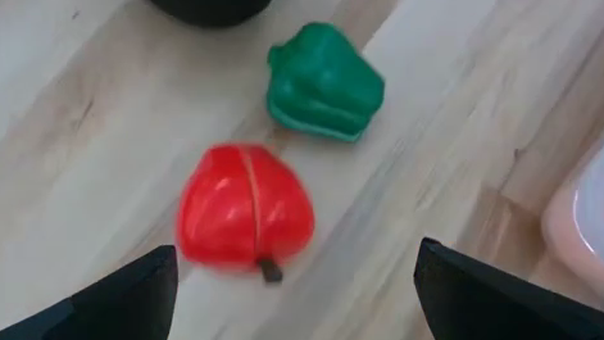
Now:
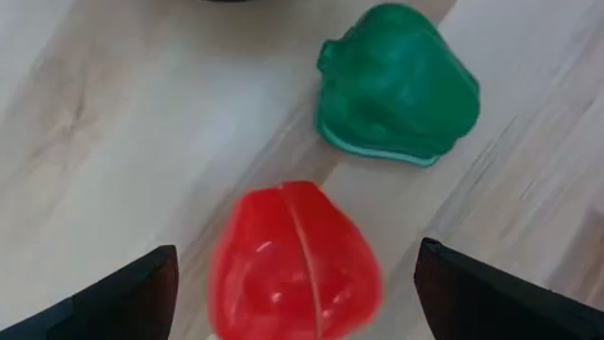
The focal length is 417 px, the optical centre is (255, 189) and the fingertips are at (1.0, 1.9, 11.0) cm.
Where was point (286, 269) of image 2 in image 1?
[236, 196]
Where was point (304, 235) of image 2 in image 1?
[252, 173]
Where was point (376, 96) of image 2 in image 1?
[306, 76]
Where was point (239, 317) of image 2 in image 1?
[197, 232]
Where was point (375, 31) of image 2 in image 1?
[305, 35]
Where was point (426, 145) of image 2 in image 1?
[348, 121]
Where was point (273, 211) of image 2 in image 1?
[230, 158]
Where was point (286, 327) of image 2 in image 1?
[233, 239]
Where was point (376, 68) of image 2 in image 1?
[305, 56]
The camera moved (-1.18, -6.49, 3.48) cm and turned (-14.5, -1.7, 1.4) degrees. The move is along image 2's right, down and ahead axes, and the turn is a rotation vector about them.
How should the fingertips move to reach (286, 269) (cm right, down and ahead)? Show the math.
Match in image 1: (236, 196)
Lens distortion: small
Without the rotation = (236, 196) rotated by (14.5, 1.7, -1.4) degrees = (247, 89)
Shift in y = 89 - 269 = -180 px
Pixels from centre = 89 - 189 = -100 px
Depth = (focal length · move down - pixels from centre · move ahead) / shift = (417 · (-6.49) - (-100) · 3.48) / (-180) = (-2706.33 - (-348)) / (-180) = -2358.33 / (-180) = 13.1 cm
Right of the camera = (x - centre x) · depth / focal length = (286 - 255) · 13.1 / 417 = 1.0 cm
Down from the camera = (y - centre y) · depth / focal length = (269 - 189) · 13.1 / 417 = 2.5 cm
From the fingertips = (right, down, depth) - fingertips = (1.0, 2.5, 13.1) - (1.0, 1.9, 11.0) = (0.0, 0.6, 2.1) cm
Is that point where the fingertips would close? no
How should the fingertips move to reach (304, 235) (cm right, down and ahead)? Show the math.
Match in image 1: (252, 173)
Lens distortion: small
Without the rotation = (252, 173) rotated by (14.5, 1.7, -1.4) degrees = (263, 64)
Shift in y = 64 - 235 = -171 px
Pixels from centre = 64 - 189 = -125 px
Depth = (focal length · move down - pixels from centre · move ahead) / shift = (417 · (-6.49) - (-125) · 3.48) / (-171) = (-2706.33 - (-435)) / (-171) = -2271.33 / (-171) = 13.3 cm
Right of the camera = (x - centre x) · depth / focal length = (304 - 255) · 13.3 / 417 = 1.6 cm
Down from the camera = (y - centre y) · depth / focal length = (235 - 189) · 13.3 / 417 = 1.5 cm
From the fingertips = (right, down, depth) - fingertips = (1.6, 1.5, 13.3) - (1.0, 1.9, 11.0) = (0.6, -0.4, 2.3) cm
Is that point where the fingertips would close? no
